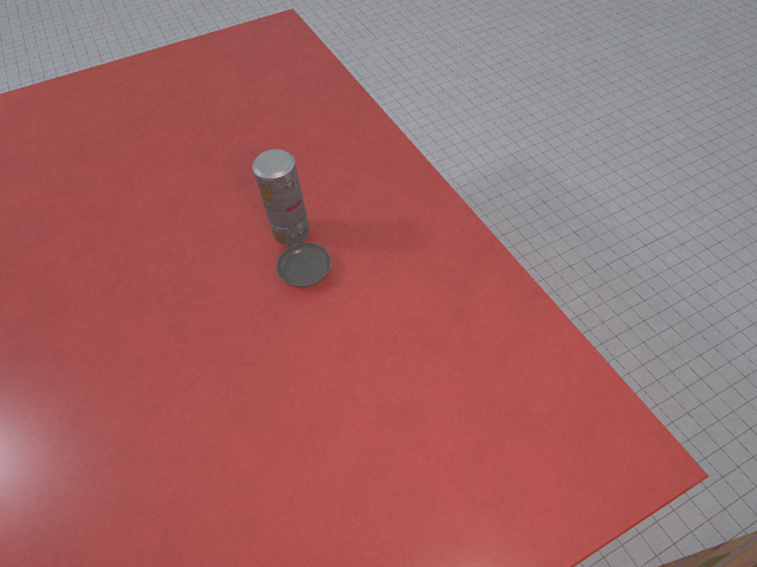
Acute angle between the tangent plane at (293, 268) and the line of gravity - 90°
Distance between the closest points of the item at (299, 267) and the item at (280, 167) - 8 mm
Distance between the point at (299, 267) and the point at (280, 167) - 141 mm
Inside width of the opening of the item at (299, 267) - 71 mm
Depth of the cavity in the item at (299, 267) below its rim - 11 mm
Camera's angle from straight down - 36°
